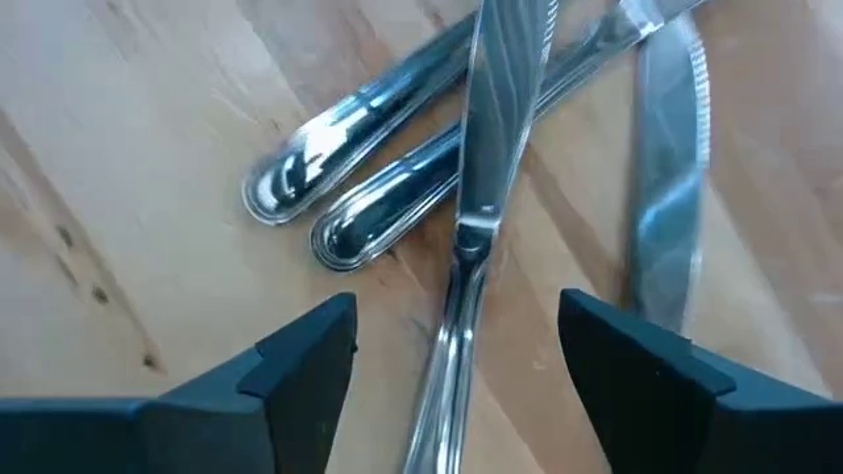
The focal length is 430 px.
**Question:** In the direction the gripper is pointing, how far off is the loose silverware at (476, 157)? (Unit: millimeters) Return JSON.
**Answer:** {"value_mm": 19}

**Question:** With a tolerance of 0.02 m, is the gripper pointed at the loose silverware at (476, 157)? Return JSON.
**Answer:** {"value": false}

